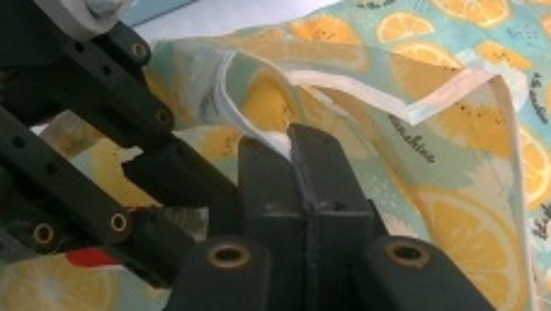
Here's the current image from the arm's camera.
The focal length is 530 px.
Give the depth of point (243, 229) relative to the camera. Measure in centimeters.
10.5

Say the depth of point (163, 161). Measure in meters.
0.162

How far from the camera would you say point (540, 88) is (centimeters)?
28.1

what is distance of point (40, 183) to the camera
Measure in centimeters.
10.6

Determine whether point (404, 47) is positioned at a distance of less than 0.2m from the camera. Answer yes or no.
No.

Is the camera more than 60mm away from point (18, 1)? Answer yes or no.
Yes.

